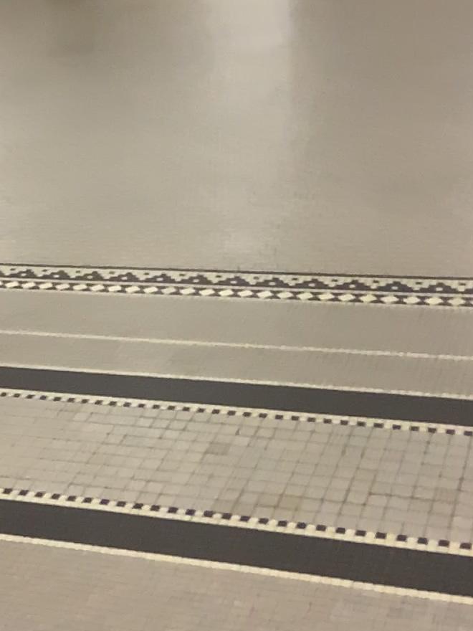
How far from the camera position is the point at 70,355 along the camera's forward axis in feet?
10.5

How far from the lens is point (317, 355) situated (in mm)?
3048

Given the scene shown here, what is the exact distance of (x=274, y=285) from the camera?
11.5 feet

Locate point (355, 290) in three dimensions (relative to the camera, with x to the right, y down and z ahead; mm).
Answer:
(352, -74, 3406)

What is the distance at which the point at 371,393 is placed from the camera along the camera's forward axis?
2.83m

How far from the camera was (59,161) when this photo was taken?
15.9ft

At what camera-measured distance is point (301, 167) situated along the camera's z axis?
4.52 meters

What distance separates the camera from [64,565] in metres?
2.29

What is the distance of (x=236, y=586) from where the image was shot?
2184 millimetres

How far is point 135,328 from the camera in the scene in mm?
3324
